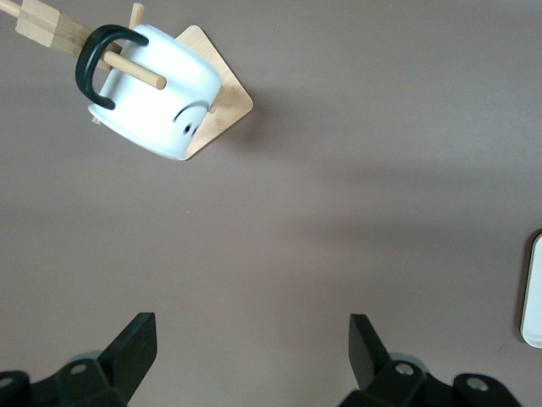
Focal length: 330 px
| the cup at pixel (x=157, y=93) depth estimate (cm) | 25.6 |
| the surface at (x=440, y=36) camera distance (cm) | 51.3 |
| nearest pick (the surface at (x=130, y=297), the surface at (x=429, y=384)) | surface at (x=429, y=384) |
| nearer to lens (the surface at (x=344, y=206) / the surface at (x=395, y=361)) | surface at (x=395, y=361) |
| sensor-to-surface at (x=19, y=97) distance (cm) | 56.8 |
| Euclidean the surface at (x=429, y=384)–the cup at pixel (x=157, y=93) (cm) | 25.3 |
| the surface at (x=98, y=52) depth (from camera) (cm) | 23.5 |
